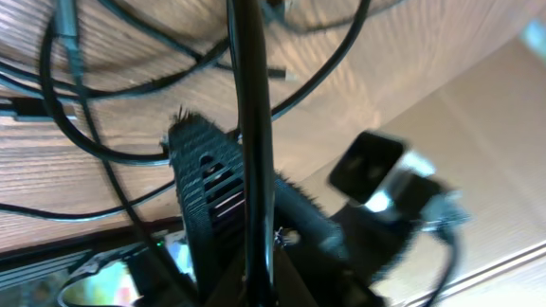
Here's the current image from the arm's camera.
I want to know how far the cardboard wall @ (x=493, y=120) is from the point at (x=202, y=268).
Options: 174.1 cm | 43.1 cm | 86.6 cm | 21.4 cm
86.6 cm
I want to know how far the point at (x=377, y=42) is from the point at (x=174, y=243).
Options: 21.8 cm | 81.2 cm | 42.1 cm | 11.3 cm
42.1 cm
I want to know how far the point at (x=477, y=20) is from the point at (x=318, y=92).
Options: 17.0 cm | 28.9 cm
28.9 cm
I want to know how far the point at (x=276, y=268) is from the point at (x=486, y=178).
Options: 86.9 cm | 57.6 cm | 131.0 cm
86.9 cm
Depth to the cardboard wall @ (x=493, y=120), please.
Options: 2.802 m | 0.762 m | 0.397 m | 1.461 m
0.762 m
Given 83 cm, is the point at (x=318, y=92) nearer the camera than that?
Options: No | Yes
Yes
